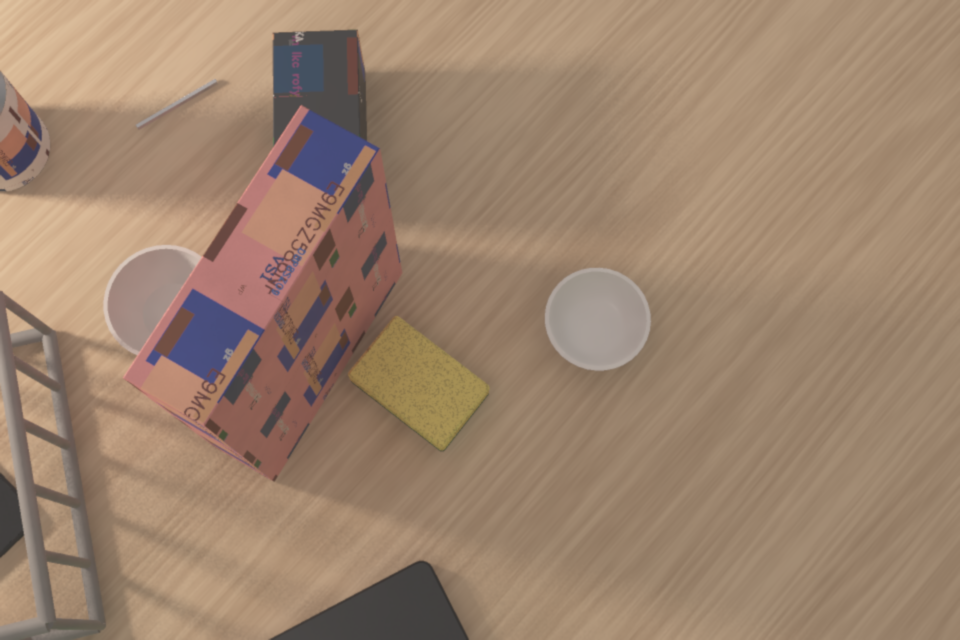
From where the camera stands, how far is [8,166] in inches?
38.53

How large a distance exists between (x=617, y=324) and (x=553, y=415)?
0.285 feet

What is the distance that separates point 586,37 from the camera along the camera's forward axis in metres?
1.058

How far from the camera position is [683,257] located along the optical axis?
1.013 metres

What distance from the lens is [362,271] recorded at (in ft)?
2.869

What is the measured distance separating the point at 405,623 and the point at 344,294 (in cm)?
25.1

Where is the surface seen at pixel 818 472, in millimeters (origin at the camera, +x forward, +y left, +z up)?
(973, -257, -116)

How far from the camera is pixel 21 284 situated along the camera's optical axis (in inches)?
39.48

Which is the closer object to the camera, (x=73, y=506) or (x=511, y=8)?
(x=73, y=506)

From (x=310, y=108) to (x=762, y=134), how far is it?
0.364 meters

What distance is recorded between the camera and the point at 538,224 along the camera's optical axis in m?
1.019

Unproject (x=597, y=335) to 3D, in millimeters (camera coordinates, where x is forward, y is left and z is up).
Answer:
(993, -91, -12)

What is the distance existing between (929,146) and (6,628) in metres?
0.777

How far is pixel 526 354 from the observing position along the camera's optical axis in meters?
0.993

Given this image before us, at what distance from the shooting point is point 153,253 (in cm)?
97.7

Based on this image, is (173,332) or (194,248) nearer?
(173,332)

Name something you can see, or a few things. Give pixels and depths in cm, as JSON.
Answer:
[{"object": "sponge", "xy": [419, 383], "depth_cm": 96.2}]

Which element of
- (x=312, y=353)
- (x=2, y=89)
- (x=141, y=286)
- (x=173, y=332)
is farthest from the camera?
(x=141, y=286)
